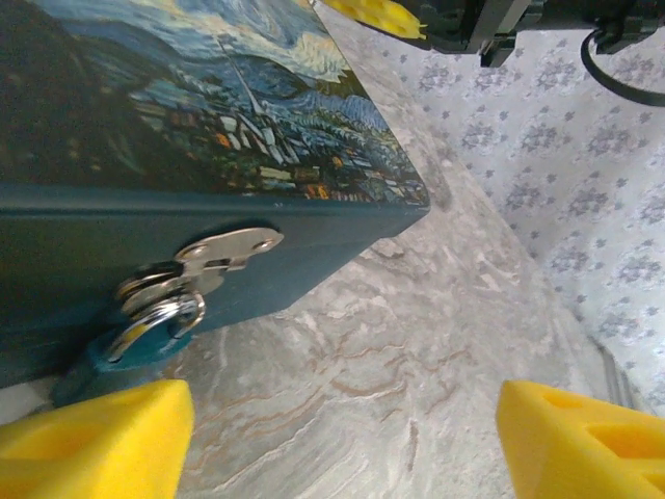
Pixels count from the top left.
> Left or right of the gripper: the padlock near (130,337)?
left
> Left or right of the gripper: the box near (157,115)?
left
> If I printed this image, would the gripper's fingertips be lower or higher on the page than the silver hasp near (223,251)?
lower
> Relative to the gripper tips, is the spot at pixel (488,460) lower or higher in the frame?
lower
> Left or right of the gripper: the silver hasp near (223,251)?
left
